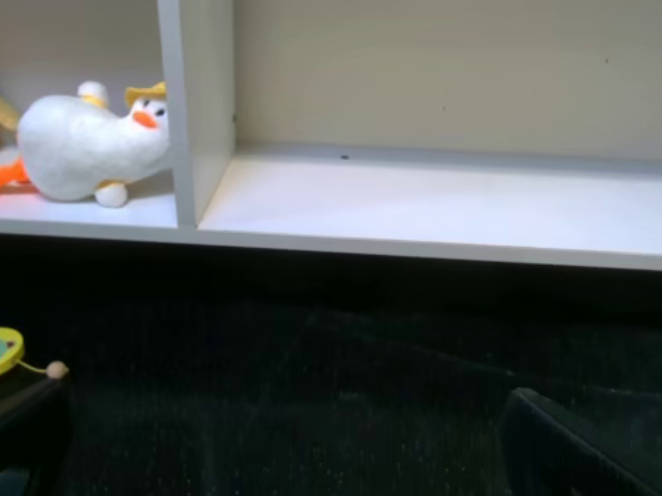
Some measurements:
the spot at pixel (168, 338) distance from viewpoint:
33.6 centimeters.
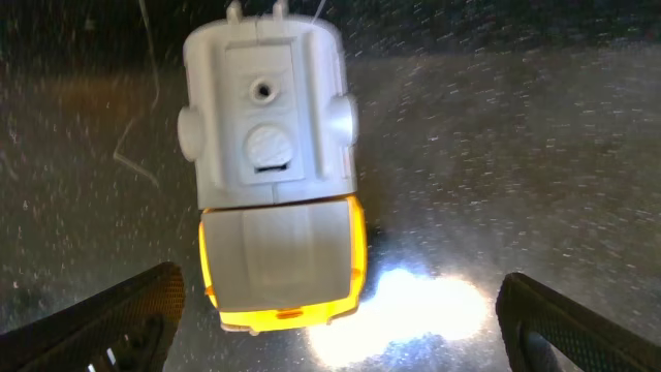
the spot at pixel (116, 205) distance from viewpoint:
14.9 centimeters.
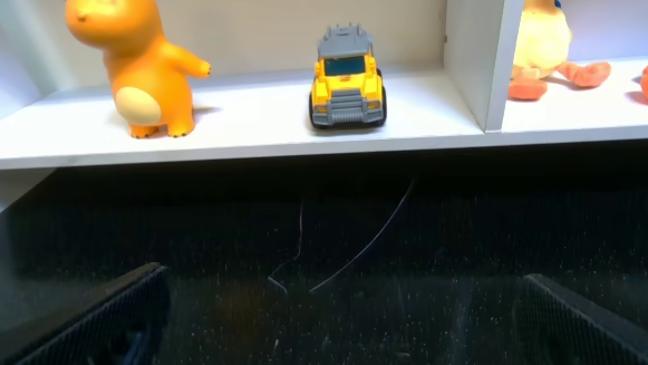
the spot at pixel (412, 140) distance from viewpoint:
29.2 centimeters.
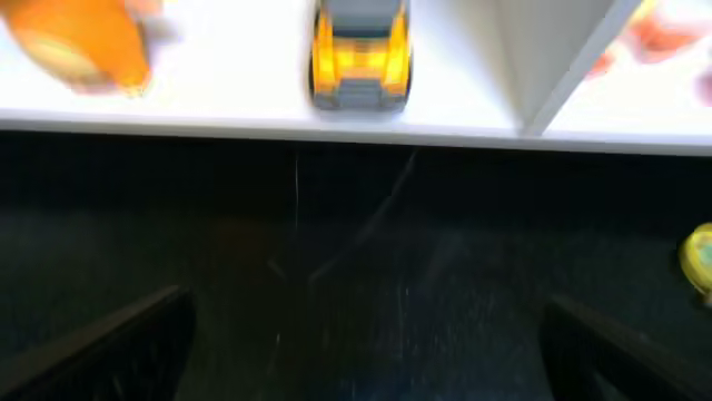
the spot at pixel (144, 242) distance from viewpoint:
29.6 centimeters.
